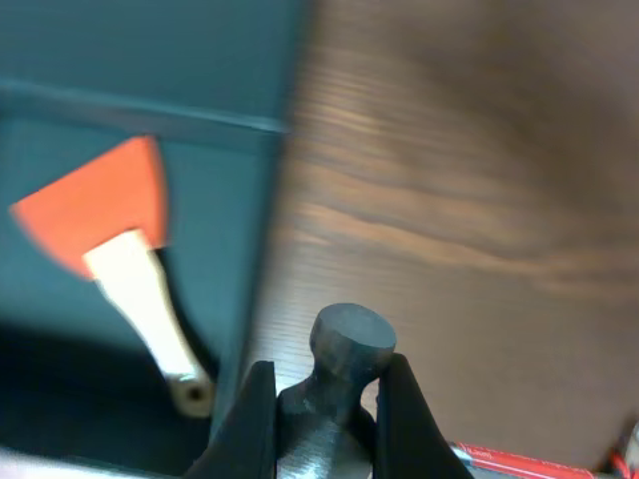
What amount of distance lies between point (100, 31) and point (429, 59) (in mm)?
198

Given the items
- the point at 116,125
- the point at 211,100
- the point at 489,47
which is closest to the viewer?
the point at 211,100

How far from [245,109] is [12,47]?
123mm

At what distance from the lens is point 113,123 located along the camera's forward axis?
0.805 feet

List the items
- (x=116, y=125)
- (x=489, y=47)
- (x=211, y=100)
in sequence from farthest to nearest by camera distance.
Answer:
(x=489, y=47), (x=116, y=125), (x=211, y=100)

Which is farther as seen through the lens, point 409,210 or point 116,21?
point 409,210

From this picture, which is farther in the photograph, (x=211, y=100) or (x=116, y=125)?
(x=116, y=125)

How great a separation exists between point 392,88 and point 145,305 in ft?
0.70

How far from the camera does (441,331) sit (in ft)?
0.98

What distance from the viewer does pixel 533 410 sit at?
304 mm

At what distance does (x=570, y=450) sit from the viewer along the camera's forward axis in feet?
1.01

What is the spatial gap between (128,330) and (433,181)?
0.23 m

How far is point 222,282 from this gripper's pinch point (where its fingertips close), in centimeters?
19.9

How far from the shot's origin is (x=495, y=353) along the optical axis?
300 millimetres

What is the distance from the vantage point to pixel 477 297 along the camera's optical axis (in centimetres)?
29.7

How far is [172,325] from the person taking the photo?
0.27 meters

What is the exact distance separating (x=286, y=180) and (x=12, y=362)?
22.5 centimetres

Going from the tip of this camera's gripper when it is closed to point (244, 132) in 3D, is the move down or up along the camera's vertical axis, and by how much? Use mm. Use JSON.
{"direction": "up", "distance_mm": 86}

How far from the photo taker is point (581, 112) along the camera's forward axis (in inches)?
11.52

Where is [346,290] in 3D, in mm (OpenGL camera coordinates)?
(18, -34, -292)

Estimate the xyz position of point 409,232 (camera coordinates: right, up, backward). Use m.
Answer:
(0.059, 0.005, -0.292)

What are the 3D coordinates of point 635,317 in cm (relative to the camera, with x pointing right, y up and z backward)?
(21.2, -5.2, -30.3)

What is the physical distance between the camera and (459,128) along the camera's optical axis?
0.949ft

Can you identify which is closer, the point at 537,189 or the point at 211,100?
the point at 211,100

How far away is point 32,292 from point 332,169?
0.22 meters

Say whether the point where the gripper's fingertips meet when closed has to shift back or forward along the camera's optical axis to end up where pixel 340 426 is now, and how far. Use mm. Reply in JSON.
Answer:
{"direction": "back", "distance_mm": 24}

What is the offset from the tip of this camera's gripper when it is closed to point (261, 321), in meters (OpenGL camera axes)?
(-0.033, -0.021, -0.196)
